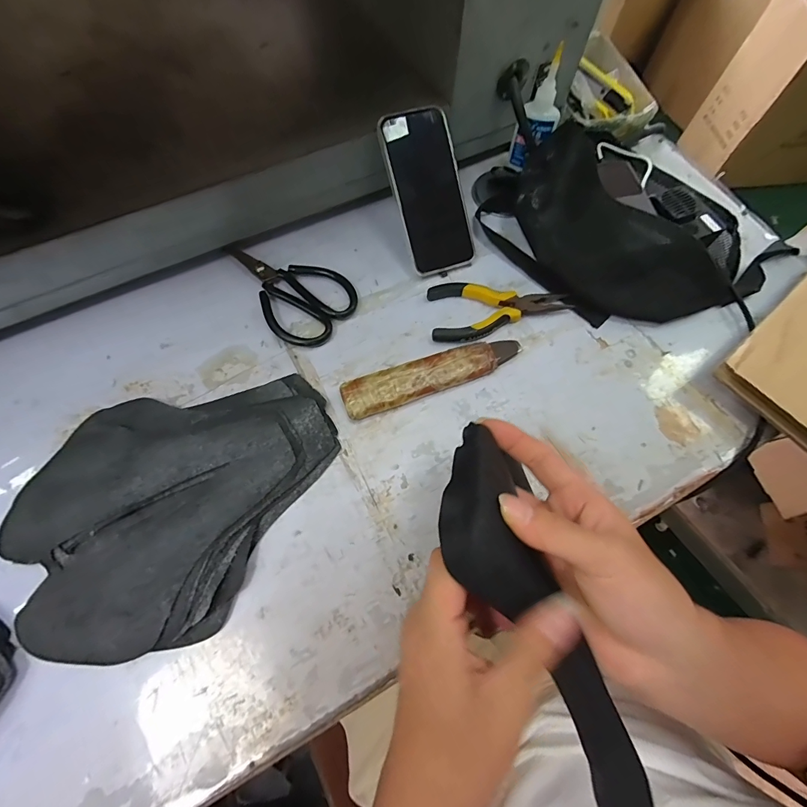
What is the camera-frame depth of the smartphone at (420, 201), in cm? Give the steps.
Opposite edges: (409, 110), (446, 272)
Physical size across the view ≈ 18.4 cm
Size in the image = √((446 − 409)² + (272 − 110)²) = 166 px
Focal length ≈ 390 px
Distance from the camera = focal length × physical size / size in the image = 390 × 18.4 / 166 = 43.2 cm
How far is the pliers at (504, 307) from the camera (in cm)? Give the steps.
Opposite edges: (427, 291), (573, 307)
Physical size across the view ≈ 16.2 cm
Size in the image = √((573 − 427)² + (307 − 291)²) = 147 px
Distance from the camera = focal length × physical size / size in the image = 390 × 16.2 / 147 = 43.0 cm
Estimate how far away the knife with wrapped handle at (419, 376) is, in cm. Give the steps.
Opposite edges: (343, 405), (520, 345)
Physical size across the view ≈ 19.1 cm
Size in the image = √((520 − 343)² + (405 − 345)²) = 187 px
Distance from the camera = focal length × physical size / size in the image = 390 × 19.1 / 187 = 39.8 cm
